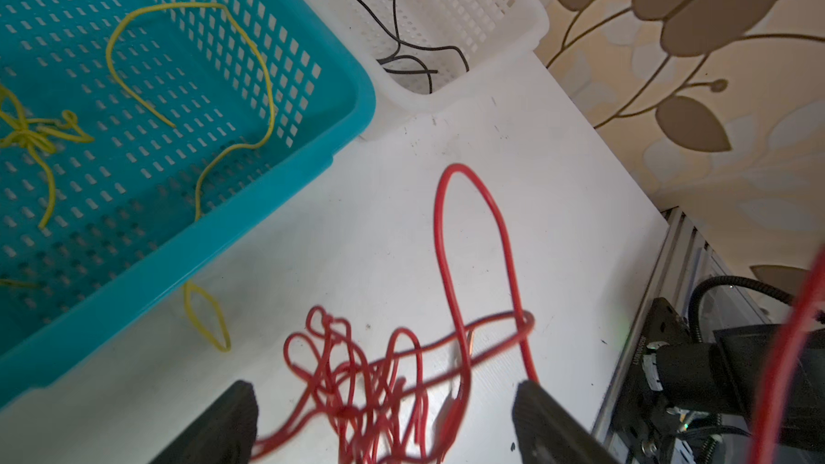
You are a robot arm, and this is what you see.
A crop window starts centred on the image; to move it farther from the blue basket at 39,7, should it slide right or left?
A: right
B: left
A
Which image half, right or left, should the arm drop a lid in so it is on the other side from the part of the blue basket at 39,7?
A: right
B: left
A
